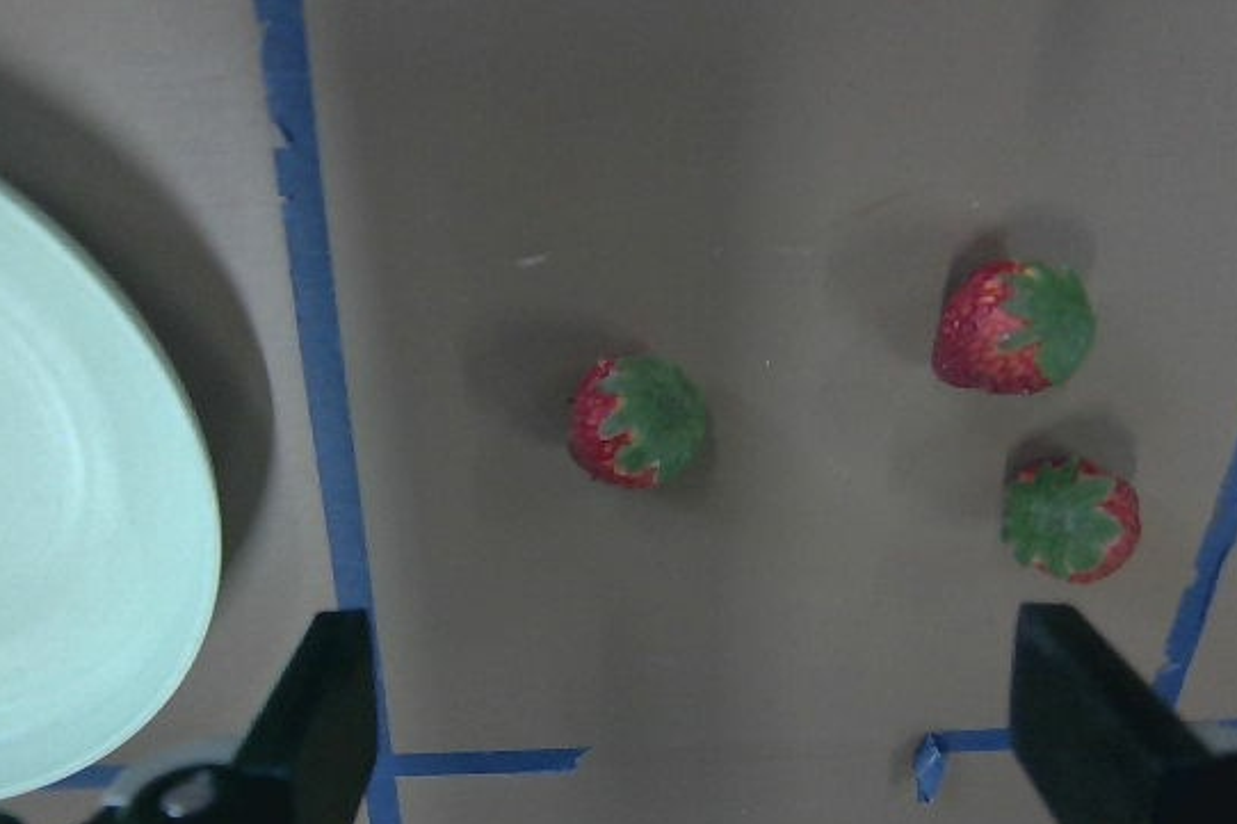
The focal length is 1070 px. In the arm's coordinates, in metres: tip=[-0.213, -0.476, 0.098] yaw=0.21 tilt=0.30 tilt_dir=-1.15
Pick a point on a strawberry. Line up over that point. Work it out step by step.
Strawberry: at (1014, 334)
Where the gripper would land: (641, 325)
Gap right in the image ≈ 0.078 m
Gap up in the image ≈ 0.008 m
Image right, in the arm's axes = (cos(yaw), sin(yaw)) = (cos(0.21), sin(0.21)) = (0.978, 0.208)
Image up, in the arm's axes = (-sin(yaw), cos(yaw)) = (-0.208, 0.978)
Move = gap right × image right + gap up × image up = 0.078 × (0.978, 0.208) + 0.008 × (-0.208, 0.978) = (0.075, 0.024) m
Target = tip + move = (-0.213, -0.476) + (0.075, 0.024) = (-0.138, -0.452) m
Distance to move = √(0.075² + 0.024²) = 0.079 m
Lined up before the move (within 0.02 m)? 0.079 ≥ 0.02, so no
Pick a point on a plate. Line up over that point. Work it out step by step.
Plate: at (44, 521)
Where the gripper would land: (641, 325)
Gap right in the image ≈ -0.148 m
Gap up in the image ≈ -0.042 m
Image right, in the arm's axes = (cos(yaw), sin(yaw)) = (cos(0.21), sin(0.21)) = (0.978, 0.208)
Image up, in the arm's axes = (-sin(yaw), cos(yaw)) = (-0.208, 0.978)
Move = gap right × image right + gap up × image up = -0.148 × (0.978, 0.208) + (-0.042) × (-0.208, 0.978) = (-0.136, -0.072) m
Target = tip + move = (-0.213, -0.476) + (-0.136, -0.072) = (-0.349, -0.548) m
Distance to move = √((-0.136)² + (-0.072)²) = 0.154 m
Lined up before the move (within 0.02 m)? 0.154 ≥ 0.02, so no
